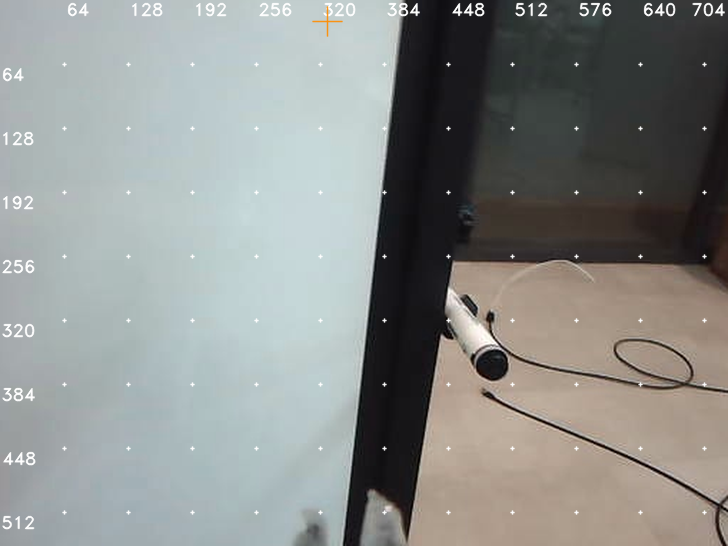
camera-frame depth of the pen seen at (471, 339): 29.8 cm
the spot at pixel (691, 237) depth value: 265.0 cm
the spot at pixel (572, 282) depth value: 251.5 cm
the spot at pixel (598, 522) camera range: 134.8 cm
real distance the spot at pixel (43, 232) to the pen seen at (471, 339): 19.3 cm
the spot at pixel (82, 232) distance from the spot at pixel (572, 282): 241.6 cm
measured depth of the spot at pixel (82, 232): 29.2 cm
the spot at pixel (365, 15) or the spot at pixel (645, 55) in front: the spot at pixel (365, 15)
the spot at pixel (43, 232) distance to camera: 29.0 cm
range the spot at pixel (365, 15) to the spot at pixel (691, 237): 274.3 cm
